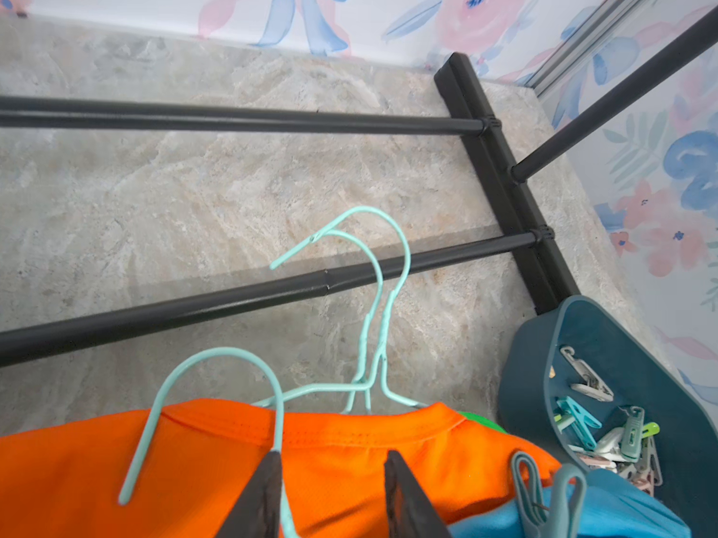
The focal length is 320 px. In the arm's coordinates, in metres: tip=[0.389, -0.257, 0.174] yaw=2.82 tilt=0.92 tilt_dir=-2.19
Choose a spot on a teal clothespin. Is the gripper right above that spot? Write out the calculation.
Teal clothespin: pixel (548, 522)
Spot straight below the gripper: (289, 449)
Error right in the picture ≈ 0.129 m
Error up in the picture ≈ -0.033 m
Picture right, in the arm's axes = (cos(yaw), sin(yaw)) = (cos(2.82), sin(2.82)) = (-0.949, 0.316)
Picture up, in the arm's axes = (-sin(yaw), cos(yaw)) = (-0.316, -0.949)
Move = error right · picture right + error up · picture up = 0.129 · (-0.949, 0.316) + (-0.033) · (-0.316, -0.949) = (-0.112, 0.072) m
Target = tip + move = (0.389, -0.257) + (-0.112, 0.072) = (0.277, -0.185) m
Length of the move = √((-0.112)² + 0.072²) = 0.133 m
Lined up (within 0.02 m)? 0.133 ≥ 0.02, so no
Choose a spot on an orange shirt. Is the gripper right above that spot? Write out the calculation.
Orange shirt: pixel (17, 497)
Spot straight below the gripper: (289, 449)
Error right in the picture ≈ -0.090 m
Error up in the picture ≈ -0.010 m
Picture right, in the arm's axes = (cos(yaw), sin(yaw)) = (cos(2.82), sin(2.82)) = (-0.949, 0.316)
Picture up, in the arm's axes = (-sin(yaw), cos(yaw)) = (-0.316, -0.949)
Move = error right · picture right + error up · picture up = -0.090 · (-0.949, 0.316) + (-0.010) · (-0.316, -0.949) = (0.089, -0.019) m
Target = tip + move = (0.389, -0.257) + (0.089, -0.019) = (0.478, -0.276) m
Length of the move = √(0.089² + (-0.019)²) = 0.091 m
Lined up (within 0.02 m)? 0.091 ≥ 0.02, so no
